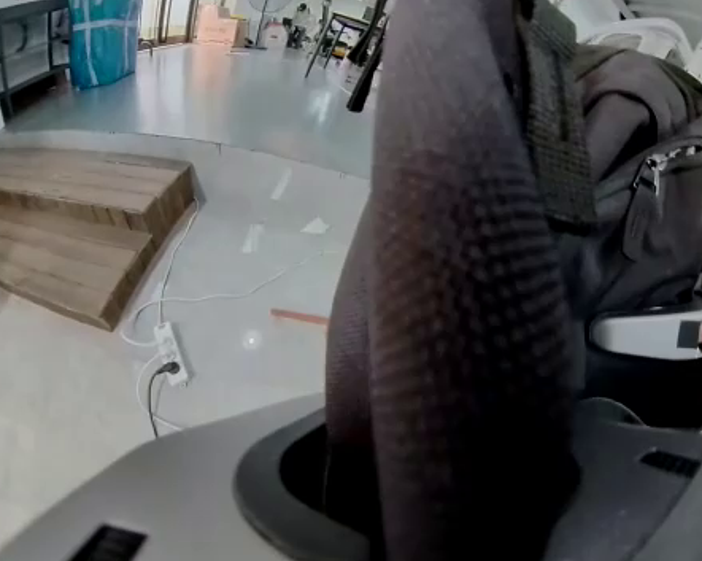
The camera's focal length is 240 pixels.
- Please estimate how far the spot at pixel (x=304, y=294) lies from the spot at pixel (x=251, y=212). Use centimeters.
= 48.5
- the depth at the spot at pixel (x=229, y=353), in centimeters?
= 68.0
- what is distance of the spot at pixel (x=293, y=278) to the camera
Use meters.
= 0.896
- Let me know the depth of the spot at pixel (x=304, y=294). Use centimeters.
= 86.7
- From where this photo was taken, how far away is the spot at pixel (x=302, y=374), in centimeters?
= 69.4
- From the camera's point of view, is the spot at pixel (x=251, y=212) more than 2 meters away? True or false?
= False.
